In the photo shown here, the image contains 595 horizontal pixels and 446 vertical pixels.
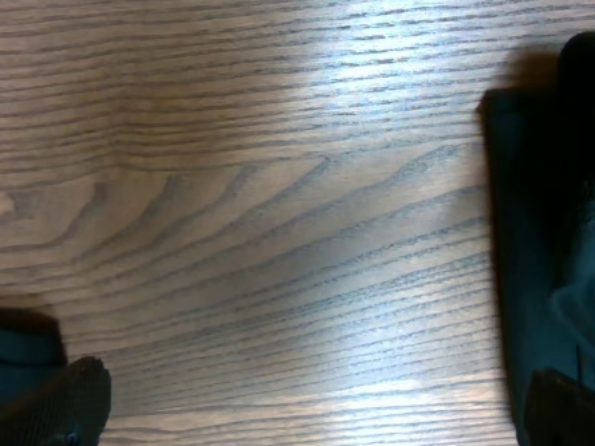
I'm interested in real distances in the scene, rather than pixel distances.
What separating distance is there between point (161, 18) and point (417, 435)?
0.767 ft

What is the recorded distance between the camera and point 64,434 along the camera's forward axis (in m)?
0.081

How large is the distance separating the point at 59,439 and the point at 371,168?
0.141 metres

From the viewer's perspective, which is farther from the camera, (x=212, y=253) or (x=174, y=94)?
(x=212, y=253)

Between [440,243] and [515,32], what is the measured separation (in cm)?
9.1

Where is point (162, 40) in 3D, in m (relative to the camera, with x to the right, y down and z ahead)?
(-0.050, -0.068, 0.166)

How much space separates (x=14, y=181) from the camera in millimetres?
184

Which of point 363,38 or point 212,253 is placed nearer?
point 363,38

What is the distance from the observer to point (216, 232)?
0.192 metres

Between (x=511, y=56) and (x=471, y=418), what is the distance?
0.598 ft

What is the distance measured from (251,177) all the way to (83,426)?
116mm

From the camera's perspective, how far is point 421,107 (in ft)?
0.573

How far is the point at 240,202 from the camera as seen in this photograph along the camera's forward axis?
187 mm

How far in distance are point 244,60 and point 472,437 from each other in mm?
225

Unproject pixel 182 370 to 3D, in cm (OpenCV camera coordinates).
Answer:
(-5.6, 7.2, 21.5)

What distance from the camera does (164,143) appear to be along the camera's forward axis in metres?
0.179

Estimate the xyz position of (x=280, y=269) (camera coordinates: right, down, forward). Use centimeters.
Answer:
(-0.7, 2.1, 19.8)

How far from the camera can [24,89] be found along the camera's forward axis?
0.172 meters

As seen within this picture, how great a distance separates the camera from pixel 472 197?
18.7 centimetres

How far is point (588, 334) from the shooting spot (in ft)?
0.646

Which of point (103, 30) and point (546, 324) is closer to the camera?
point (103, 30)
